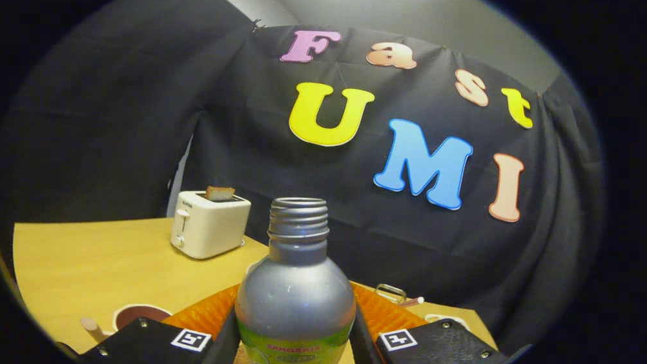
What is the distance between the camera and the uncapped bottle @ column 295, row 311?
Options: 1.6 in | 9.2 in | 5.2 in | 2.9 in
2.9 in
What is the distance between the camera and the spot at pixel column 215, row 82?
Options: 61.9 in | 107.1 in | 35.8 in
35.8 in
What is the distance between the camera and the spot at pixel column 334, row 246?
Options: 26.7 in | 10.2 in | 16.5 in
26.7 in
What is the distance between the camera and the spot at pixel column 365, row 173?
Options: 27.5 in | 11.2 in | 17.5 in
27.5 in
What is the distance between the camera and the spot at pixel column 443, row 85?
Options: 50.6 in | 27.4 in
27.4 in
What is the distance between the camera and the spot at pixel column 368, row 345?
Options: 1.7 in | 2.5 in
2.5 in
